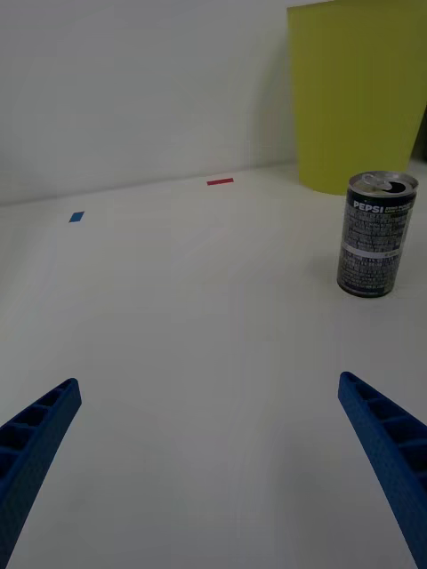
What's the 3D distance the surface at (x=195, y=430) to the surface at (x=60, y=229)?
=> The real-world distance between the surface at (x=195, y=430) and the surface at (x=60, y=229) is approximately 41.0 cm.
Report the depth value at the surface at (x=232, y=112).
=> The camera depth at the surface at (x=232, y=112) is 57.9 cm.
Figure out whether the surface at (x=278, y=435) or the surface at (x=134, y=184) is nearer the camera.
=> Between the surface at (x=278, y=435) and the surface at (x=134, y=184), the nearer to the camera turns out to be the surface at (x=278, y=435).
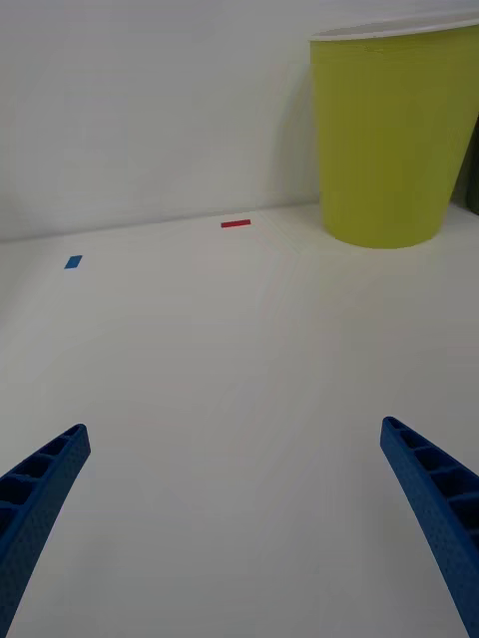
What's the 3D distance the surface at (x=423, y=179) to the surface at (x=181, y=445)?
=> The real-world distance between the surface at (x=423, y=179) and the surface at (x=181, y=445) is approximately 38.5 cm.
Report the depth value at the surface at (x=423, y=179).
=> The camera depth at the surface at (x=423, y=179) is 43.8 cm.
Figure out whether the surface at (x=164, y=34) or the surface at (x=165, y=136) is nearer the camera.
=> Between the surface at (x=164, y=34) and the surface at (x=165, y=136), the nearer to the camera turns out to be the surface at (x=164, y=34).
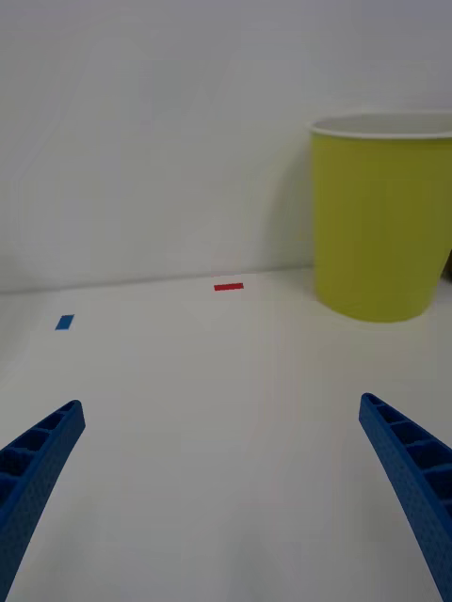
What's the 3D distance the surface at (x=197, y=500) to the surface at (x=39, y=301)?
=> The real-world distance between the surface at (x=197, y=500) and the surface at (x=39, y=301) is approximately 42.3 cm.
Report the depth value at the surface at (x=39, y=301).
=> The camera depth at the surface at (x=39, y=301) is 57.4 cm.
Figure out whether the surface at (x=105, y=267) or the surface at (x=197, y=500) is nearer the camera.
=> Between the surface at (x=105, y=267) and the surface at (x=197, y=500), the nearer to the camera turns out to be the surface at (x=197, y=500).
